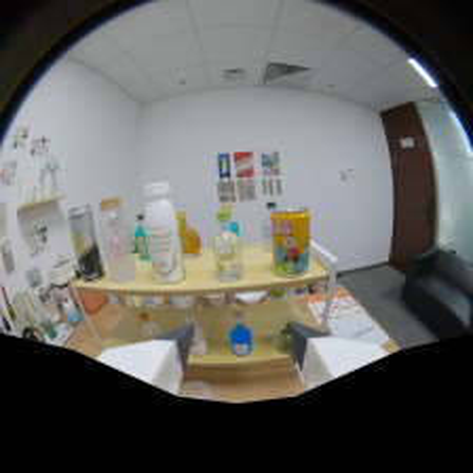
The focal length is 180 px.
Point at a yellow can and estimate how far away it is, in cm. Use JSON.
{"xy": [290, 241], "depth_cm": 23.7}
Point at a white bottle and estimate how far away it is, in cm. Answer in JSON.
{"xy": [161, 233], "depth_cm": 24.2}
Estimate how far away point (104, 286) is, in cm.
25.2
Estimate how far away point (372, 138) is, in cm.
180.1
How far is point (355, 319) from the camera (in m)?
0.50
